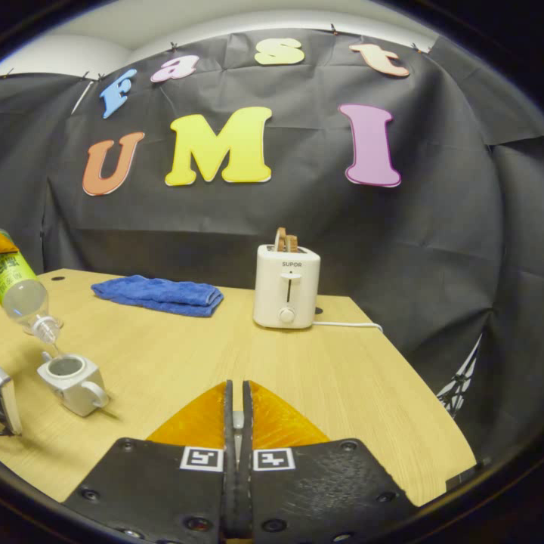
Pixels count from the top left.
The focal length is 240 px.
Is the blue towel at <177, 297> or is the white toaster at <288, 269> the farther one from the camera?
A: the white toaster B: the blue towel
B: the blue towel
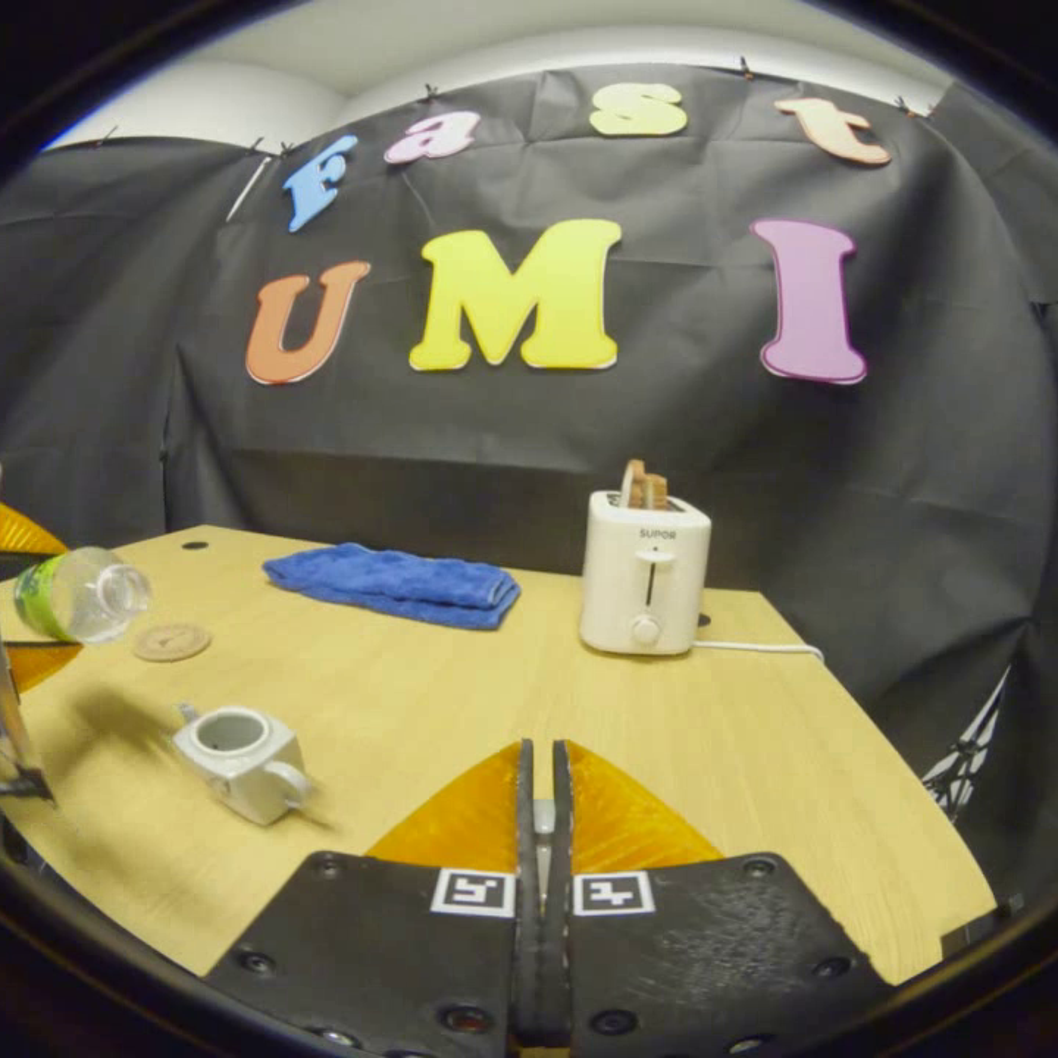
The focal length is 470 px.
Is the blue towel at <451, 592> or is the white toaster at <647, 545> the farther one from the camera?
A: the blue towel B: the white toaster
A: the blue towel
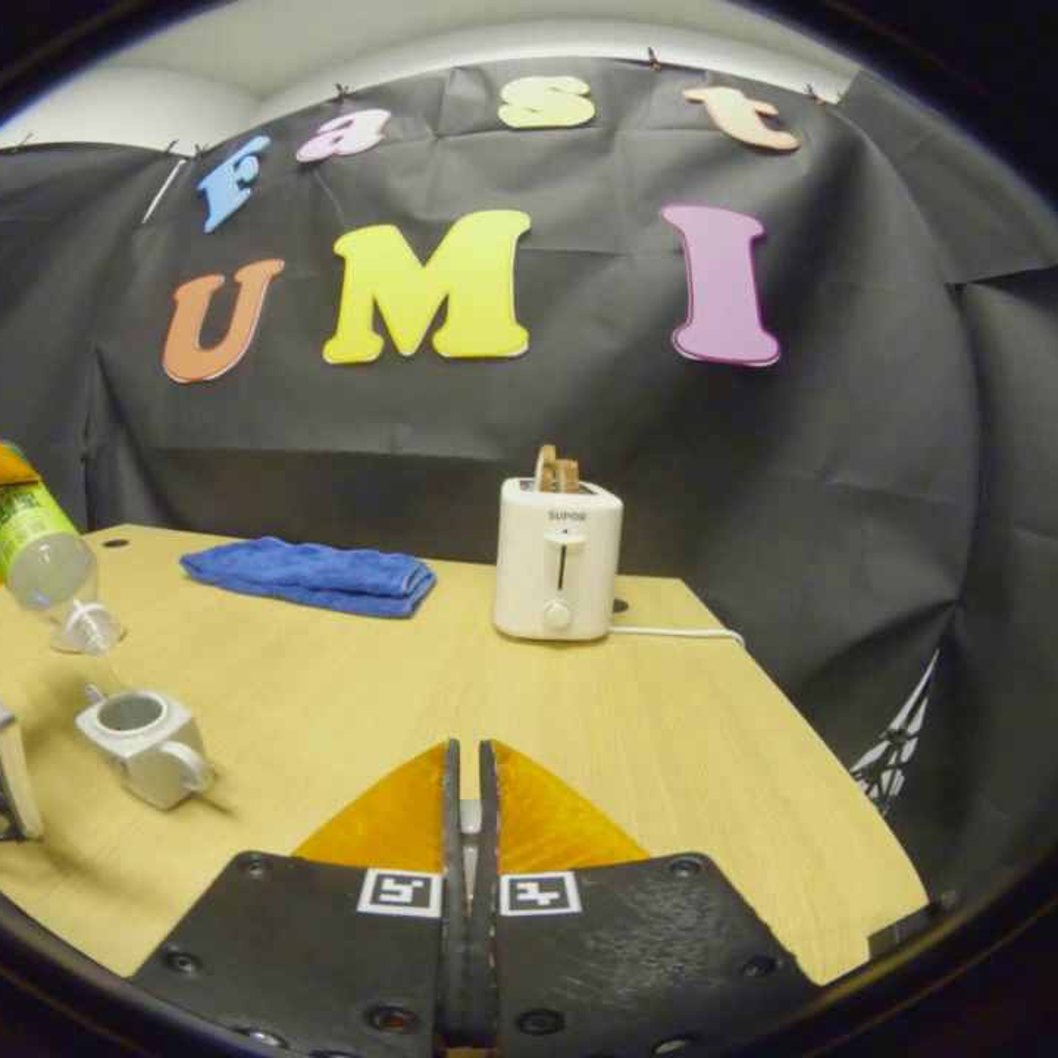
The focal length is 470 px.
Is the white toaster at <562, 526> or is the blue cloth at <365, 582> the farther one from the camera?
A: the white toaster B: the blue cloth
B: the blue cloth
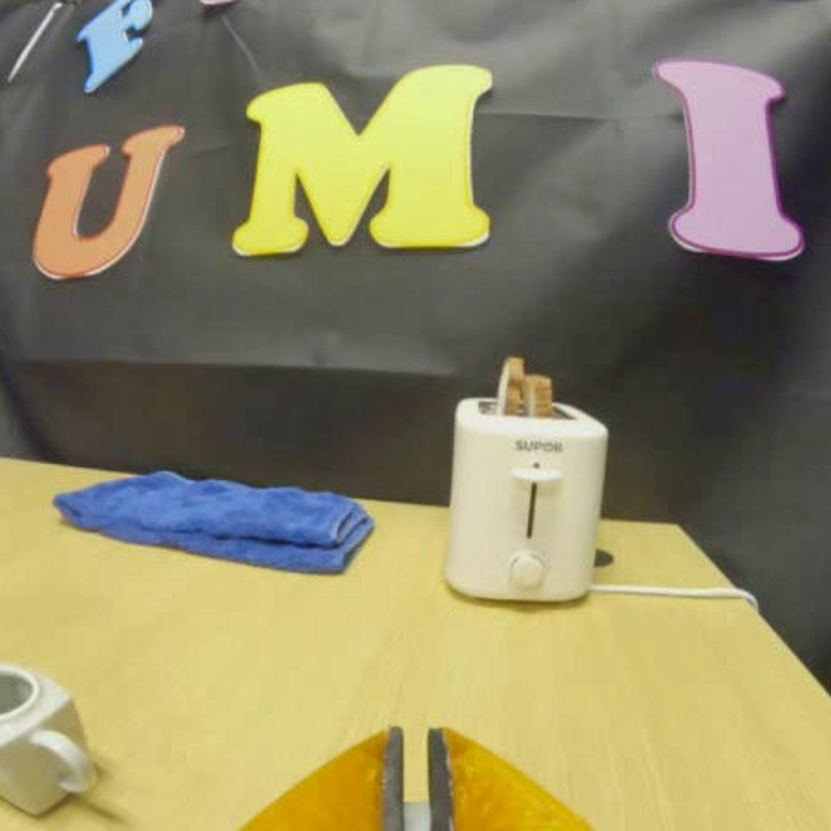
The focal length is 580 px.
Is the white toaster at <530, 459> or is the blue towel at <269, 526> the farther one from the camera?
A: the blue towel B: the white toaster
A: the blue towel
